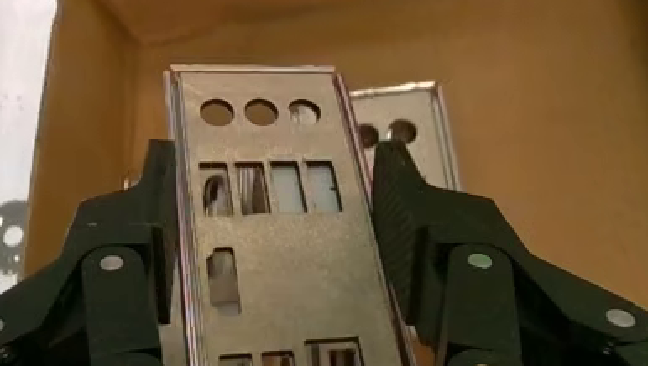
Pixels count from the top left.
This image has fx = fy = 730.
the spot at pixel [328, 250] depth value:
153 mm
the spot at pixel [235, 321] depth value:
141 mm
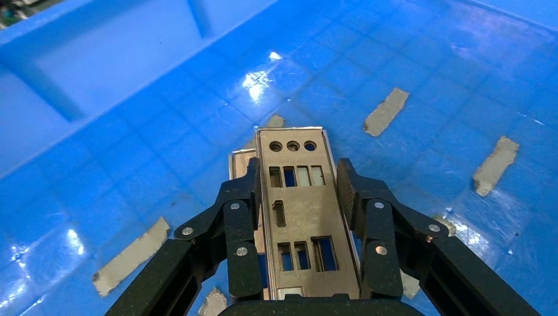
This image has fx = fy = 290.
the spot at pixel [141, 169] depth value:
248 mm
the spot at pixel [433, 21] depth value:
313 mm
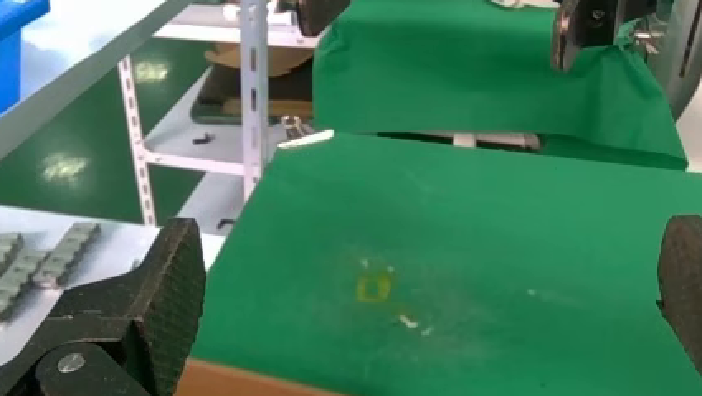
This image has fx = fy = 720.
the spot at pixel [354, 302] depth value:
675 mm
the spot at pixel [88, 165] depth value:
2353 mm
